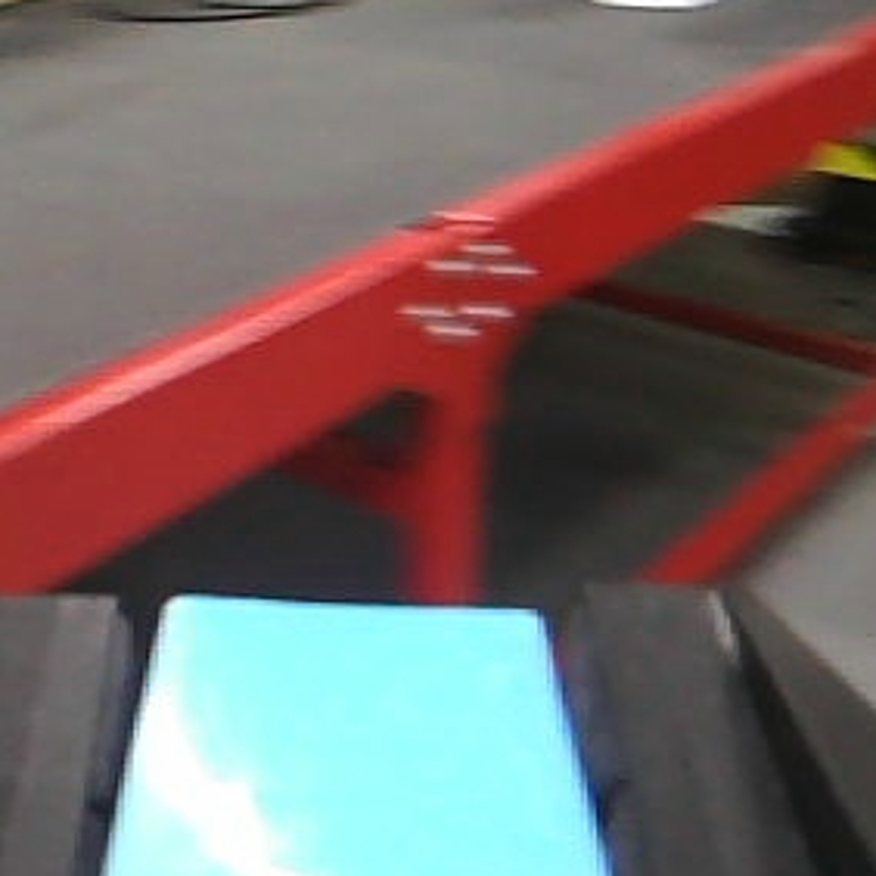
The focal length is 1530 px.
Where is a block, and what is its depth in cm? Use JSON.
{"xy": [361, 790], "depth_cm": 9.7}
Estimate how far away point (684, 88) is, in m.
1.37
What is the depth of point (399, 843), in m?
0.09
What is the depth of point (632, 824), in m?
0.10
